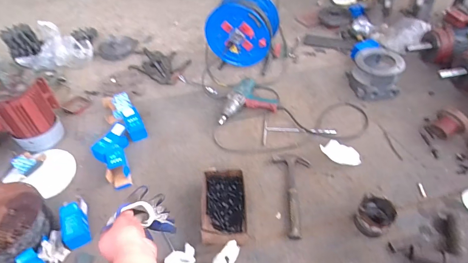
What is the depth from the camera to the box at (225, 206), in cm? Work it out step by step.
Edges: (224, 169), (223, 243)
Physical size across the view ≈ 23.5 cm
Apparent size = sqrt((224 - 223)^2 + (243 - 169)^2) = 74 px
Focal length ≈ 320 px
Depth = focal length * physical size / apparent size = 320 * 23.5 / 74 = 101.6 cm
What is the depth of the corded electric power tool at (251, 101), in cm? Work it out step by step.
Edges: (218, 119), (278, 104)
Physical size across the view ≈ 25.8 cm
Apparent size = sqrt((278 - 218)^2 + (119 - 104)^2) = 62 px
Depth = focal length * physical size / apparent size = 320 * 25.8 / 62 = 133.2 cm
